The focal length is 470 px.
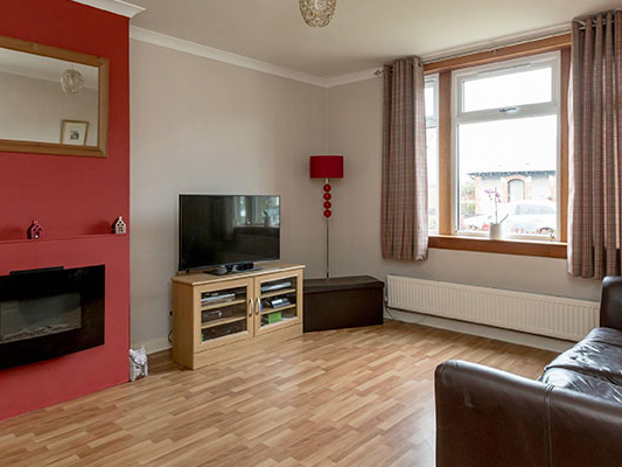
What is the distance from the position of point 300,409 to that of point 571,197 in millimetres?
2632

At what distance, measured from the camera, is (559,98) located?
3871 mm

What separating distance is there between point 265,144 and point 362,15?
5.78 feet

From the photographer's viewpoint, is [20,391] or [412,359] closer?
[20,391]

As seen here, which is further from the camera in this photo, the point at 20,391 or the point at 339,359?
the point at 339,359

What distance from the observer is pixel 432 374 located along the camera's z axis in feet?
11.1

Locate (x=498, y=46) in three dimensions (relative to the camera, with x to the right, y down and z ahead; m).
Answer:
(1.65, -1.64, 4.07)

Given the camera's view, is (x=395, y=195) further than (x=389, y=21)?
Yes

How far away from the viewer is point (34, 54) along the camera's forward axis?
297 centimetres

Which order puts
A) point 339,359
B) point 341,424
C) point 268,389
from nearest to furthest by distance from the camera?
point 341,424
point 268,389
point 339,359

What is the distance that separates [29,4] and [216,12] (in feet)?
3.84

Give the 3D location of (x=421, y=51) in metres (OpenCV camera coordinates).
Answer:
(1.06, -1.72, 4.42)

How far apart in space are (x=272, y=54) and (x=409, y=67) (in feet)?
4.34

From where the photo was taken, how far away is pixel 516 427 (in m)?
1.31

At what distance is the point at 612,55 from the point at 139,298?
4.11m

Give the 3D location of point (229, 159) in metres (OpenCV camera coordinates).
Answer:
(-0.77, -0.71, 4.56)

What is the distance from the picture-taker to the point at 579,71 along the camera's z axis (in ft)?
11.7

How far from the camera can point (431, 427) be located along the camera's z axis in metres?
2.59

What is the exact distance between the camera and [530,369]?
3.46m

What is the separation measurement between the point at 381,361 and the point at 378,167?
2.15m

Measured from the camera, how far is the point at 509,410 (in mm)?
1323

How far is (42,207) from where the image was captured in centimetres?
305

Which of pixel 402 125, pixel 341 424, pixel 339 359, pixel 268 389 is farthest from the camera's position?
pixel 402 125
